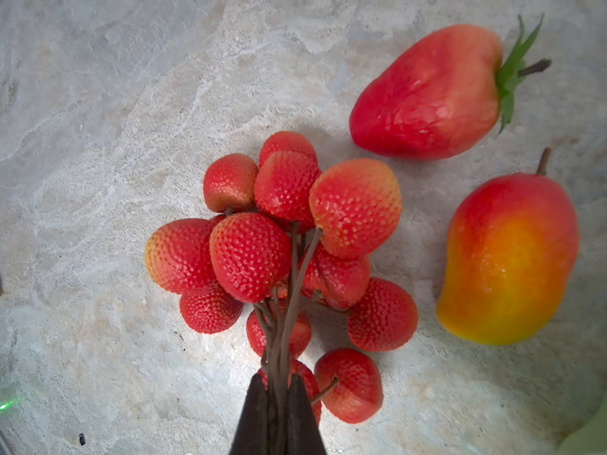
the surface at [332, 202] ↔ the mango seen at [508, 260] distance (centimeters): 9
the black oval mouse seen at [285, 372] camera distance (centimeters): Not visible
strawberry in view: Yes
dist the surface at [287, 120] to the surface at [26, 431] (centimeters): 34
